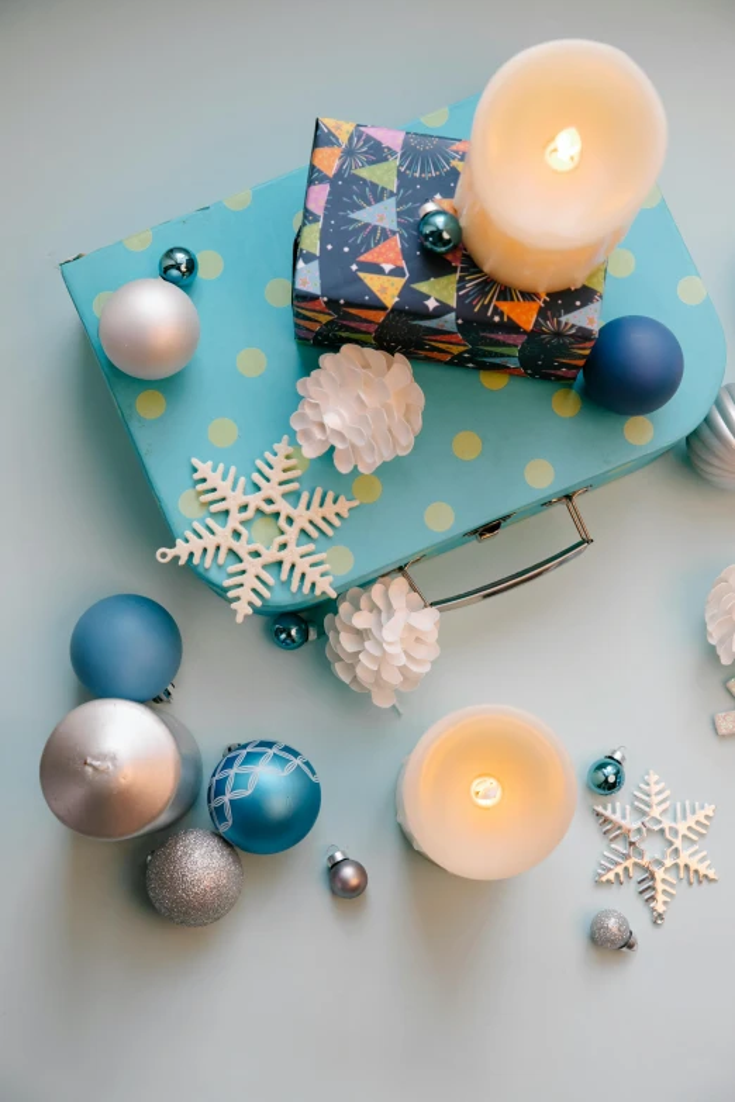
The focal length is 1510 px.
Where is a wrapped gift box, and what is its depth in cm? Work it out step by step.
Location: (411, 279)
Edges: (307, 183), (572, 377)
Size in the image = √((572 − 307)² + (377 − 183)²) = 328 px
Real size ≈ 14.5 cm
Depth = focal length × real size / size in the image = 1510 × 14.5 / 328 = 66.8 cm
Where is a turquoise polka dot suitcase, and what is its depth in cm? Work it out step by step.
Location: (462, 414)
Edges: (102, 363), (699, 420)
Size in the image = √((699 − 102)² + (420 − 363)²) = 600 px
Real size ≈ 28.3 cm
Depth = focal length × real size / size in the image = 1510 × 28.3 / 600 = 71.2 cm
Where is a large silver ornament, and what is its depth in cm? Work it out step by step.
Location: (637, 838)
Edges: (646, 773), (662, 921)
Size in the image = √((662 − 646)² + (921 − 773)²) = 149 px
Real size ≈ 7.4 cm
Depth = focal length × real size / size in the image = 1510 × 7.4 / 149 = 75.0 cm
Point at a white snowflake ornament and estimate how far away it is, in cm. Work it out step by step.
Location: (238, 535)
Edges: (156, 552), (341, 522)
Size in the image = √((341 − 156)² + (552 − 522)²) = 187 px
Real size ≈ 8.7 cm
Depth = focal length × real size / size in the image = 1510 × 8.7 / 187 = 70.3 cm
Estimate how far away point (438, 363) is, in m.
0.712
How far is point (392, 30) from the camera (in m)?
0.785
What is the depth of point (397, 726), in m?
0.749
